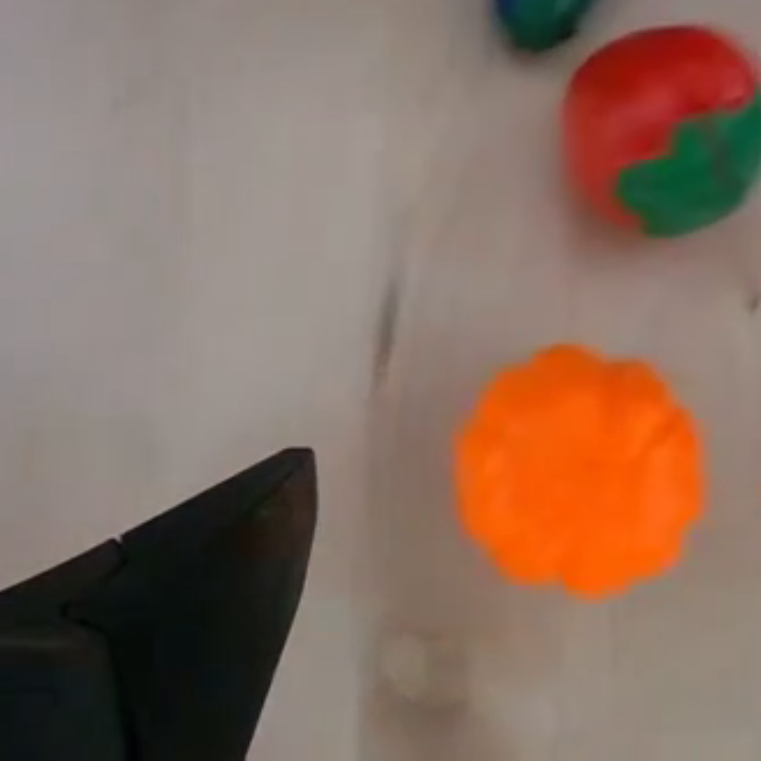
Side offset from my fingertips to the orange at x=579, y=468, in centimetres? 1.1 centimetres right
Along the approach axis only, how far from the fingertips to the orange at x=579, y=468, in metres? about 0.028 metres
